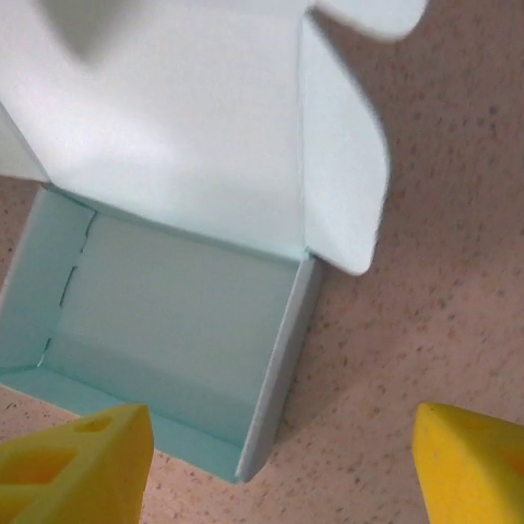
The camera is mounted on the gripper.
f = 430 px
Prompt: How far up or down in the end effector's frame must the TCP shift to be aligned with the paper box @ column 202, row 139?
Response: The gripper should go 1.8 in up.

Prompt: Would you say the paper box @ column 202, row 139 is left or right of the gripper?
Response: It's left for the paper box @ column 202, row 139.

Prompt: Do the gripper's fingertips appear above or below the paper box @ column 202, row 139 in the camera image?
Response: In the camera image, the gripper's fingertips are below the paper box @ column 202, row 139.

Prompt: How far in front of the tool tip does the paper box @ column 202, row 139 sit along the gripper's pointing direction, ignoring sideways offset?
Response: Roughly 3.7 in ahead of the tips.

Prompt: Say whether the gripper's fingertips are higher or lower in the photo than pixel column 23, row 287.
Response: The gripper's fingertips are lower in the photo.

